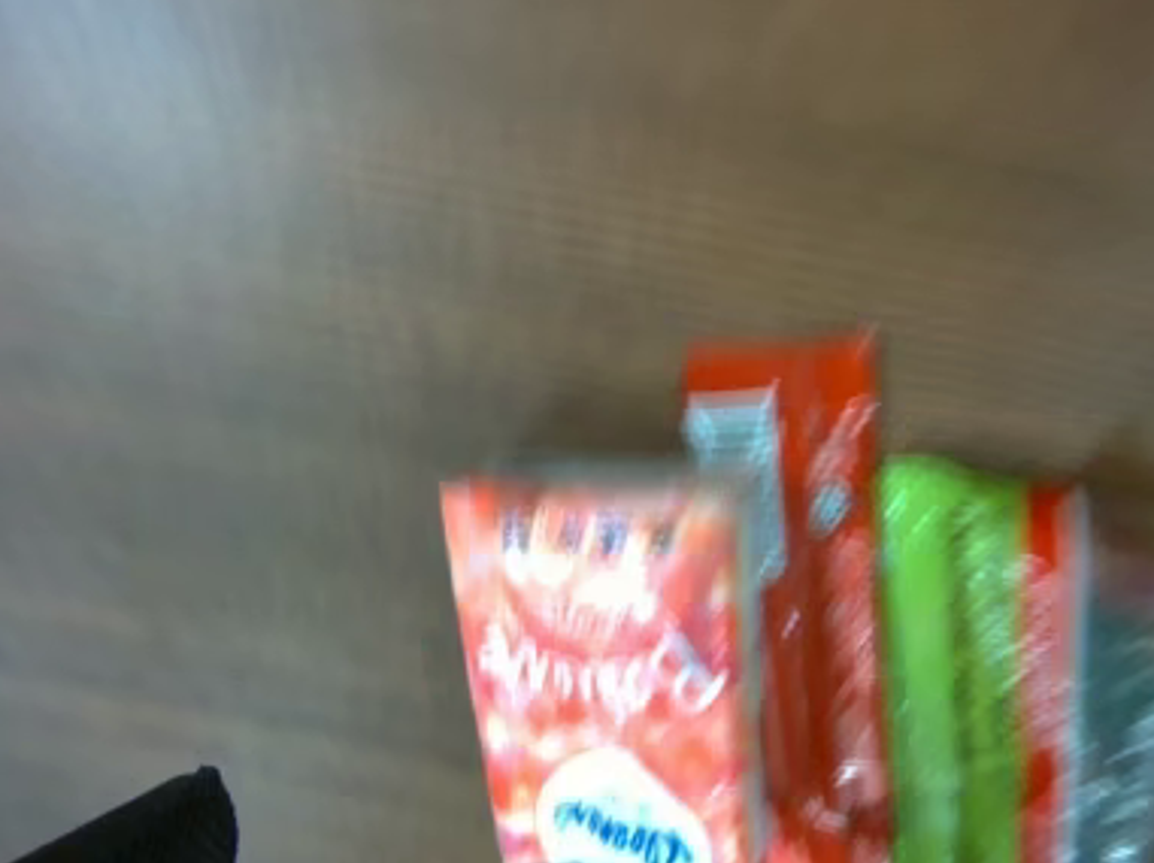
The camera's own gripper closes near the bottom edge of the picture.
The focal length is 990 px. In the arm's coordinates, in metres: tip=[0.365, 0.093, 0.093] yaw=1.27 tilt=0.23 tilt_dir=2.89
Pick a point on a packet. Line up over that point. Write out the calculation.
Packet: at (595, 561)
Where the gripper would land: (708, 607)
Error right in the image ≈ -0.019 m
Error up in the image ≈ 0.007 m
Image right, in the arm's axes = (cos(yaw), sin(yaw)) = (cos(1.27), sin(1.27)) = (0.296, 0.955)
Image up, in the arm's axes = (-sin(yaw), cos(yaw)) = (-0.955, 0.296)
Move = error right × image right + error up × image up = -0.019 × (0.296, 0.955) + 0.007 × (-0.955, 0.296) = (-0.012, -0.016) m
Target = tip + move = (0.365, 0.093) + (-0.012, -0.016) = (0.353, 0.077) m
Length of the move = √((-0.012)² + (-0.016)²) = 0.02000 m
Already lined up (within 0.02 m)? 0.02000 ≥ 0.02, so no
